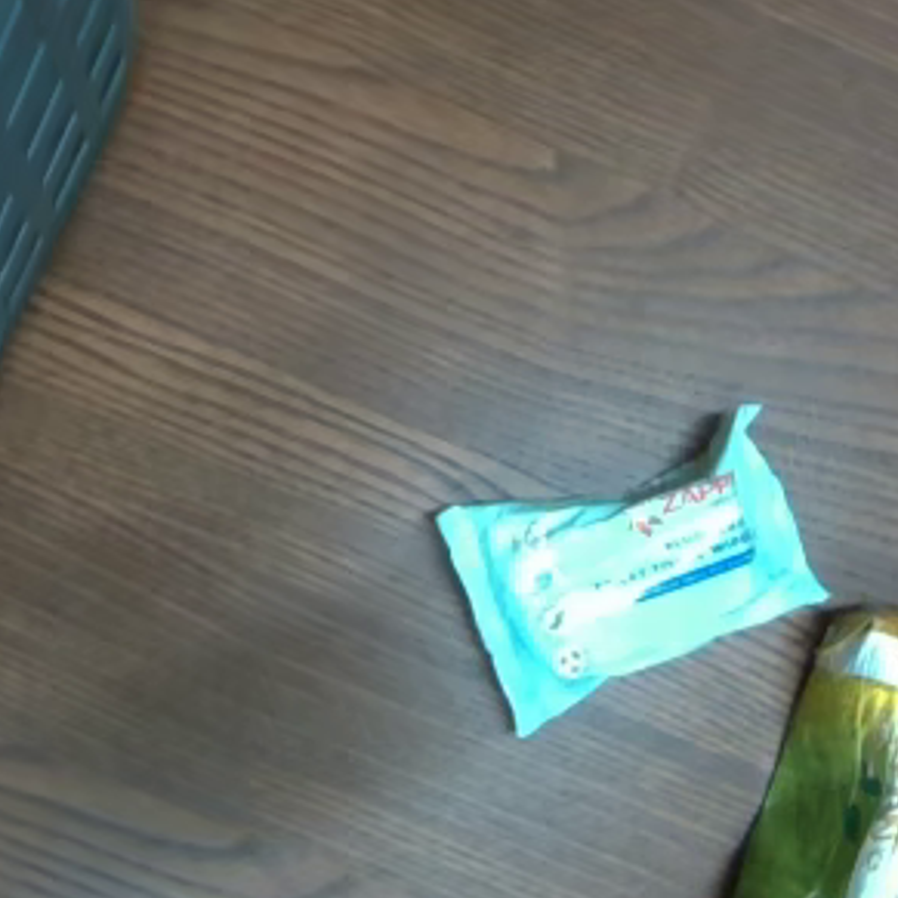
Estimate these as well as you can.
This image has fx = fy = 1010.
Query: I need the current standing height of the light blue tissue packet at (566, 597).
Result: 3.5 cm
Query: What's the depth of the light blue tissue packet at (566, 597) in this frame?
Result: 35.1 cm
